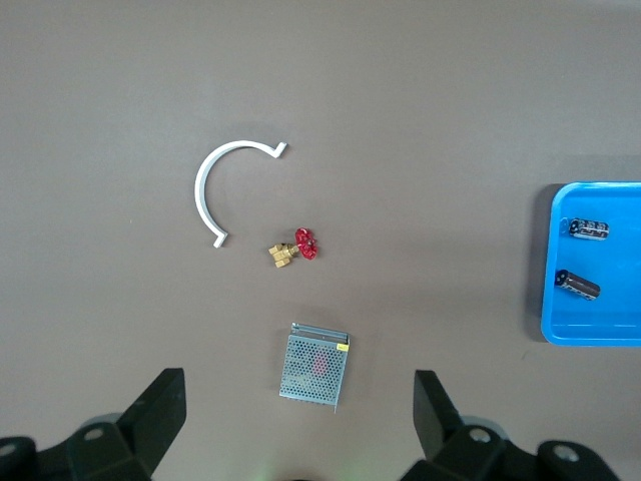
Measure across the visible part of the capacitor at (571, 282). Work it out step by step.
Actual size: about 6.9 cm
Edges: (556, 275), (598, 295)
Size in pixels = sqrt((598 - 556)^2 + (295 - 275)^2) = 47 px
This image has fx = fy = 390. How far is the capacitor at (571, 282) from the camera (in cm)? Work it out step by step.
Distance from the camera = focal length * actual size / size in pixels = 390 * 6.9 / 47 = 57.3 cm
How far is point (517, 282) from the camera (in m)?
0.643
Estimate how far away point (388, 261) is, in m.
0.644
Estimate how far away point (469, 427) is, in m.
0.111
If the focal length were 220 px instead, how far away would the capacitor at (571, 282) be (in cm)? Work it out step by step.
Distance from the camera = focal length * actual size / size in pixels = 220 * 6.9 / 47 = 32.3 cm
